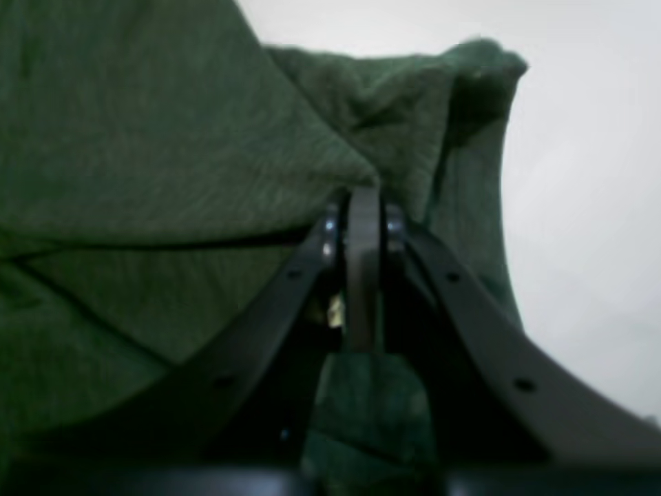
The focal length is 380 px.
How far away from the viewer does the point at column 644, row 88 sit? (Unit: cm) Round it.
12 centimeters
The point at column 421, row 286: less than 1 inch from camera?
nope
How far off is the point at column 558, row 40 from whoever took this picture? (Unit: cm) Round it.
13 centimeters
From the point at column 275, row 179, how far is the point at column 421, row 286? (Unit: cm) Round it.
7 centimeters
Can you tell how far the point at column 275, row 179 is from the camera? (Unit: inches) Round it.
5 inches
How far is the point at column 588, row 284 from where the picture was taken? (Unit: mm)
134 millimeters
